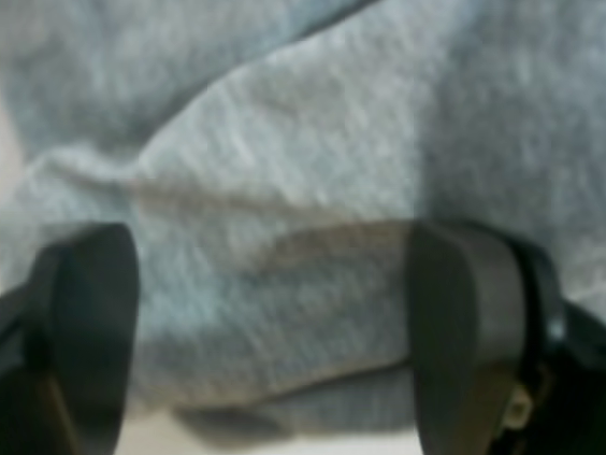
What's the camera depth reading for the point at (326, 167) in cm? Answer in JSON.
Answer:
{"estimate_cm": 10.7}
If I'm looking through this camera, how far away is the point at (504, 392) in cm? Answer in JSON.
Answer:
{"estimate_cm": 7.8}
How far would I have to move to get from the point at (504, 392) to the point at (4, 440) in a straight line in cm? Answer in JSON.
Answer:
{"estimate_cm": 6.7}
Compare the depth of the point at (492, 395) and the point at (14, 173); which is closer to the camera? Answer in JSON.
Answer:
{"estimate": "point at (492, 395)"}
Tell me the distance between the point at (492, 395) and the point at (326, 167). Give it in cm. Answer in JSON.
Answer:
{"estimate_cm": 4.9}
